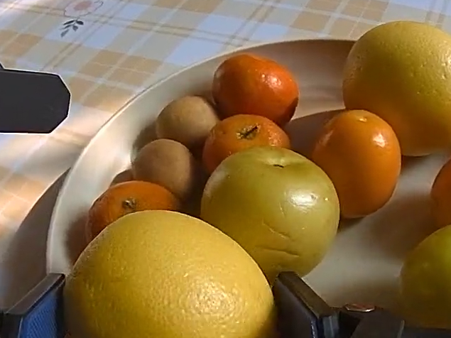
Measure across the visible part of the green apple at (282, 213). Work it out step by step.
Physical span: about 4.5 cm
Edges: (222, 158), (326, 253)
Span in the image = sqrt((326 - 222)^2 + (253 - 158)^2) = 141 px
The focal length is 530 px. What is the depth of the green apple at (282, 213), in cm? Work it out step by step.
Depth = focal length * physical span / span in the image = 530 * 4.5 / 141 = 16.9 cm
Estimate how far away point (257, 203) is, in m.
0.157
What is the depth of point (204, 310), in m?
0.109
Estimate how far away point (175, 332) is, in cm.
10.7
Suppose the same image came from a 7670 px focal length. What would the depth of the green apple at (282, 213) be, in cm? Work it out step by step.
Depth = focal length * physical span / span in the image = 7670 * 4.5 / 141 = 244.8 cm
